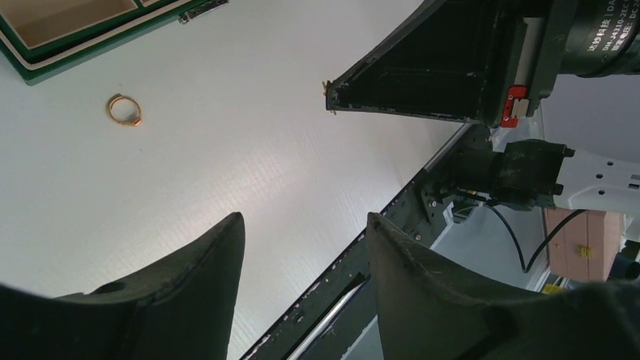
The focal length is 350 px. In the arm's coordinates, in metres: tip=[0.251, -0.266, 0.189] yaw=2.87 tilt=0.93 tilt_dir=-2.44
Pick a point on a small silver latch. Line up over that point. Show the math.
Small silver latch: at (216, 2)
Spot straight below the gripper: (177, 171)
Offset right in the image ≈ 0.020 m
Offset up in the image ≈ 0.124 m
Image right, in the arm's axes = (cos(yaw), sin(yaw)) = (cos(2.87), sin(2.87)) = (-0.963, 0.268)
Image up, in the arm's axes = (-sin(yaw), cos(yaw)) = (-0.268, -0.963)
Move = offset right × image right + offset up × image up = 0.020 × (-0.963, 0.268) + 0.124 × (-0.268, -0.963) = (-0.052, -0.114) m
Goal = tip + move = (0.251, -0.266) + (-0.052, -0.114) = (0.199, -0.380) m
Distance to move = √((-0.052)² + (-0.114)²) = 0.125 m
Lined up already (within 0.02 m)? 0.125 ≥ 0.02, so no
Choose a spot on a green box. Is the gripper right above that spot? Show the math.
Green box: at (54, 23)
Spot straight below the gripper: (177, 171)
Offset right in the image ≈ -0.075 m
Offset up in the image ≈ 0.098 m
Image right, in the arm's axes = (cos(yaw), sin(yaw)) = (cos(2.87), sin(2.87)) = (-0.963, 0.268)
Image up, in the arm's axes = (-sin(yaw), cos(yaw)) = (-0.268, -0.963)
Move = offset right × image right + offset up × image up = -0.075 × (-0.963, 0.268) + 0.098 × (-0.268, -0.963) = (0.046, -0.114) m
Goal = tip + move = (0.251, -0.266) + (0.046, -0.114) = (0.297, -0.380) m
Distance to move = √(0.046² + (-0.114)²) = 0.123 m
Lined up (within 0.02 m)? 0.123 ≥ 0.02, so no
